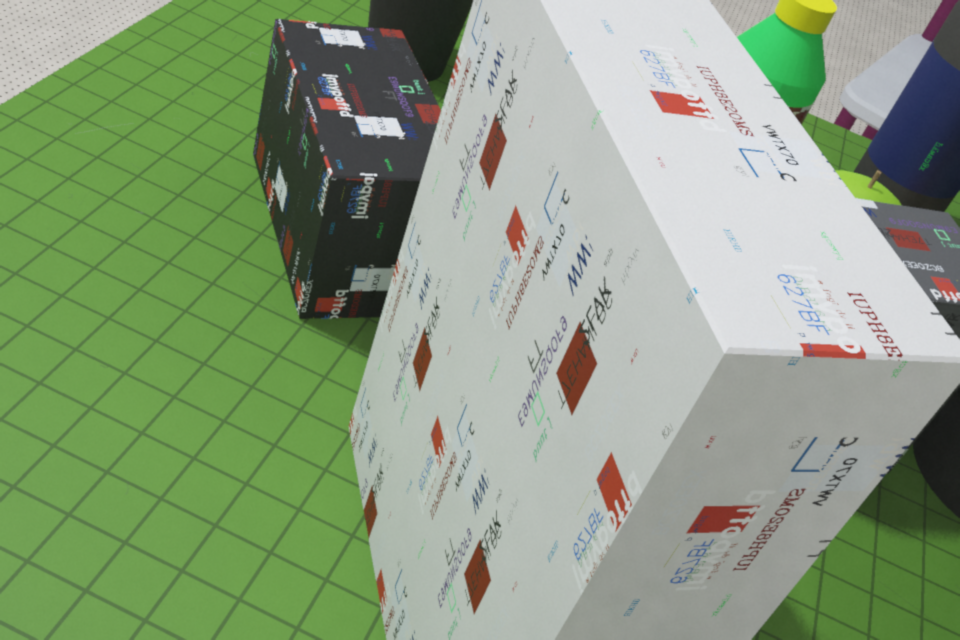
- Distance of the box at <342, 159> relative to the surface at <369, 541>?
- 153 millimetres.
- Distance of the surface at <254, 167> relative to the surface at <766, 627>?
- 328 millimetres.
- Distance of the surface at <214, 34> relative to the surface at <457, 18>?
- 143 millimetres.
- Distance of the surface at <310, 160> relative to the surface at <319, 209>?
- 25 millimetres.
